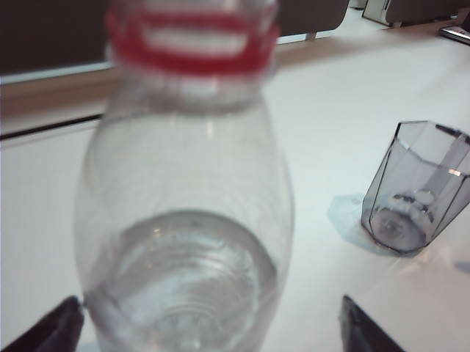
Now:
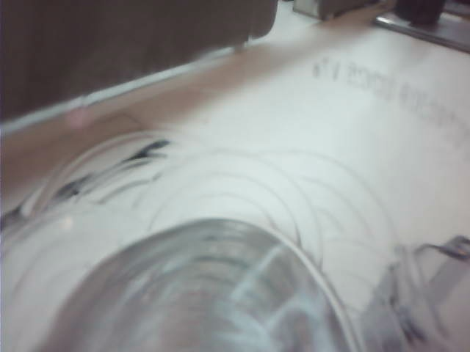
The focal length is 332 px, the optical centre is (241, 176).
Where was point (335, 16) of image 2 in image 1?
[402, 25]
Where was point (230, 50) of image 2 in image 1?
[304, 36]
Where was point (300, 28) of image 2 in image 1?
[368, 31]
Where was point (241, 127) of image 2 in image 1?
[306, 87]
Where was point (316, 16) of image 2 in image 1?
[385, 23]
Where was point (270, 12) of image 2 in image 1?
[343, 10]
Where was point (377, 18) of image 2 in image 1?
[443, 29]
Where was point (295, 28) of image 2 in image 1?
[364, 30]
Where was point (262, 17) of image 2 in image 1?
[335, 13]
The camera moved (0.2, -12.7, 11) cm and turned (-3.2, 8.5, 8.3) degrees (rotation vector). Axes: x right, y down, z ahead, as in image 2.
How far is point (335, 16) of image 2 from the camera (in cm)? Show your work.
In image 1: (402, 25)
Lens distortion: small
With the camera's turn undone = (402, 25) rotated by (3.2, -8.5, -8.3) degrees = (325, -7)
Disparity in y = -7 - 16 = -23 px
Pixels from centre = -7 - 176 = -183 px
Depth = (focal length · move down - pixels from centre · move ahead) / disparity = (332 · (-12.7) - (-183) · 11) / (-23) = (-4216.4 - (-2013)) / (-23) = -2203.4 / (-23) = 95.8 cm
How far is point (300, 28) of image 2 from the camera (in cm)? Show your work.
In image 1: (368, 31)
Lens distortion: small
With the camera's turn undone = (368, 31) rotated by (3.2, -8.5, -8.3) degrees = (294, 1)
Disparity in y = 1 - 28 = -27 px
Pixels from centre = 1 - 176 = -175 px
Depth = (focal length · move down - pixels from centre · move ahead) / disparity = (332 · (-12.7) - (-175) · 11) / (-27) = (-4216.4 - (-1925)) / (-27) = -2291.4 / (-27) = 84.9 cm
